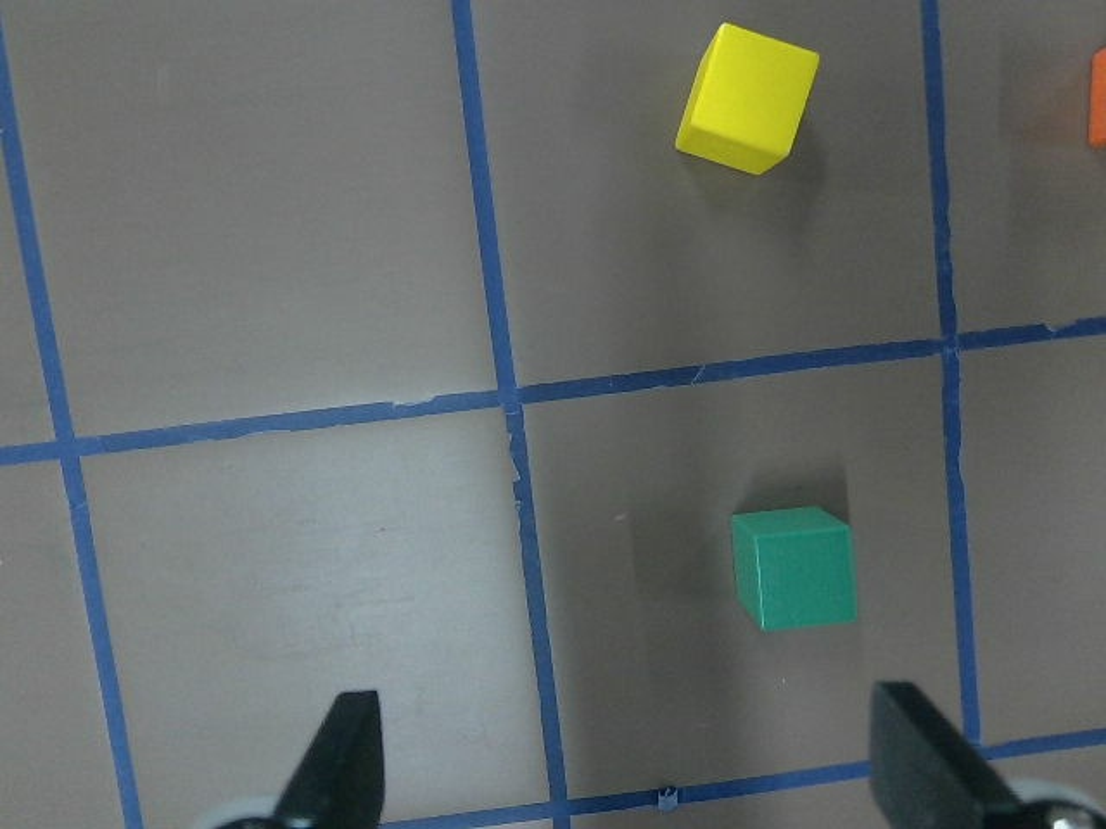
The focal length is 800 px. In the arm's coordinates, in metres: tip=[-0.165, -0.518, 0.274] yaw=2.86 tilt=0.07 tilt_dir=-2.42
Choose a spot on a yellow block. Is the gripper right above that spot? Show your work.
Yellow block: pixel (754, 78)
Spot straight below the gripper: (566, 493)
Offset right in the image ≈ 0.090 m
Offset up in the image ≈ 0.201 m
Image right, in the arm's axes = (cos(yaw), sin(yaw)) = (cos(2.86), sin(2.86)) = (-0.961, 0.278)
Image up, in the arm's axes = (-sin(yaw), cos(yaw)) = (-0.278, -0.961)
Move = offset right × image right + offset up × image up = 0.090 × (-0.961, 0.278) + 0.201 × (-0.278, -0.961) = (-0.142, -0.168) m
New position = tip + move = (-0.165, -0.518) + (-0.142, -0.168) = (-0.307, -0.686) m
Distance to move = √((-0.142)² + (-0.168)²) = 0.220 m
Lined up (within 0.02 m)? 0.220 ≥ 0.02, so no
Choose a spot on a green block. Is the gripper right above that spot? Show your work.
Green block: pixel (792, 553)
Spot straight below the gripper: (566, 493)
Offset right in the image ≈ 0.109 m
Offset up in the image ≈ -0.026 m
Image right, in the arm's axes = (cos(yaw), sin(yaw)) = (cos(2.86), sin(2.86)) = (-0.961, 0.278)
Image up, in the arm's axes = (-sin(yaw), cos(yaw)) = (-0.278, -0.961)
Move = offset right × image right + offset up × image up = 0.109 × (-0.961, 0.278) + (-0.026) × (-0.278, -0.961) = (-0.098, 0.055) m
New position = tip + move = (-0.165, -0.518) + (-0.098, 0.055) = (-0.263, -0.463) m
Distance to move = √((-0.098)² + 0.055²) = 0.112 m
Lined up (within 0.02 m)? 0.112 ≥ 0.02, so no
